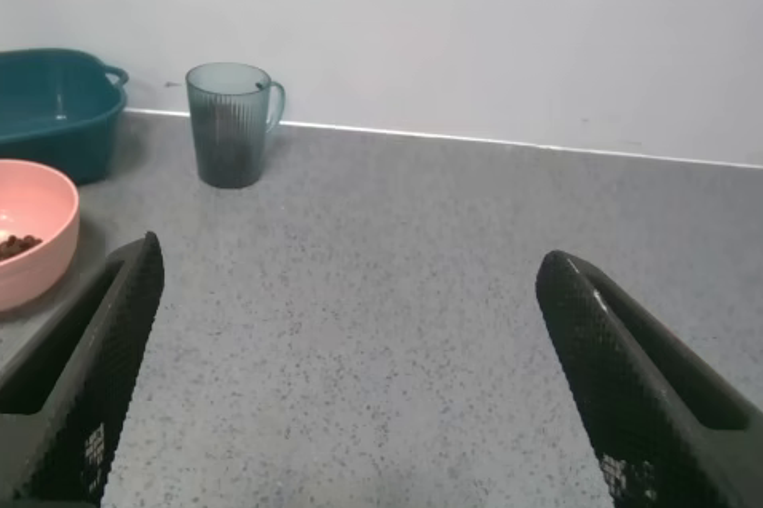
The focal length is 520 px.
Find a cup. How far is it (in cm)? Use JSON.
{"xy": [243, 125], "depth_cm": 51.1}
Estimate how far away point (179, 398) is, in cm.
35.5
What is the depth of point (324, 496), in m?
0.312
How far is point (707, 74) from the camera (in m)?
0.639
